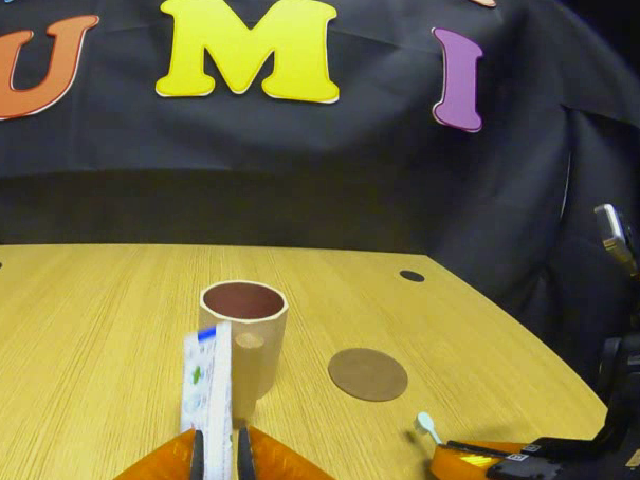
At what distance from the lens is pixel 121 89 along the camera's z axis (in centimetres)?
55.2

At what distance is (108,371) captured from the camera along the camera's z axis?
23.8cm

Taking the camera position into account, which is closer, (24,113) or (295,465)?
(295,465)

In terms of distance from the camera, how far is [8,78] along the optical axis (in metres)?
0.440

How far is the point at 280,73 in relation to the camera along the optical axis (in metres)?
0.645

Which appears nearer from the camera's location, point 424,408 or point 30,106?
point 424,408

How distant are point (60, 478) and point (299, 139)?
28.02 inches

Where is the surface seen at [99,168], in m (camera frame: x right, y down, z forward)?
(-0.417, -0.182, 0.557)

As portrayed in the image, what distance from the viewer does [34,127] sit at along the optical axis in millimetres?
494

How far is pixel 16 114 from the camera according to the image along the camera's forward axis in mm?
473

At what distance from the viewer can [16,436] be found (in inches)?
5.15

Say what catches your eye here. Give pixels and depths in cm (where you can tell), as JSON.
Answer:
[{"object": "round brown coaster", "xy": [368, 374], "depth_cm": 31.9}, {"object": "white toothpaste tube", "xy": [207, 399]}, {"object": "tan cup", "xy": [244, 322], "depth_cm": 21.7}]

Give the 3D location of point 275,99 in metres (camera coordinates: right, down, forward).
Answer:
(-0.071, -0.336, 0.655)

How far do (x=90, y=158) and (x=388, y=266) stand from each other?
0.641 m

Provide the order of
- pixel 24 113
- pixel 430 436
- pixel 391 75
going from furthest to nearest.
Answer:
pixel 391 75
pixel 24 113
pixel 430 436

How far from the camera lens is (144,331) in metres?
0.312

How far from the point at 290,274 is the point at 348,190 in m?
0.290

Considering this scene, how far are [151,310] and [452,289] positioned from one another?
1.701ft
